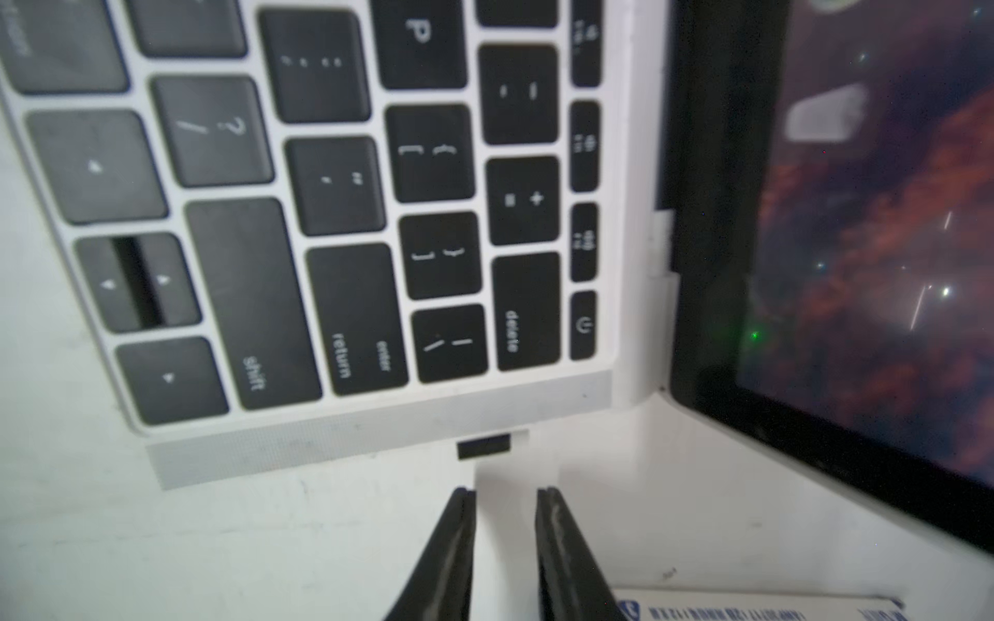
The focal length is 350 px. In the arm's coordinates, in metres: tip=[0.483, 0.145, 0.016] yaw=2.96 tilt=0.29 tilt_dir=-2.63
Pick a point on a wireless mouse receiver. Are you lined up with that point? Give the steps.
Wireless mouse receiver: at (483, 447)
Spot straight below the gripper: (496, 484)
Gap right in the image ≈ -0.005 m
Gap up in the image ≈ 0.016 m
Image right, in the arm's axes = (cos(yaw), sin(yaw)) = (cos(2.96), sin(2.96)) = (-0.984, 0.181)
Image up, in the arm's axes = (-sin(yaw), cos(yaw)) = (-0.181, -0.984)
Move = gap right × image right + gap up × image up = -0.005 × (-0.984, 0.181) + 0.016 × (-0.181, -0.984) = (0.002, -0.017) m
Goal = tip + move = (0.483, 0.145) + (0.002, -0.017) = (0.485, 0.128) m
Distance to move = √(0.002² + (-0.017)²) = 0.017 m
Lined up (within 0.02 m)? 0.017 < 0.02, so yes
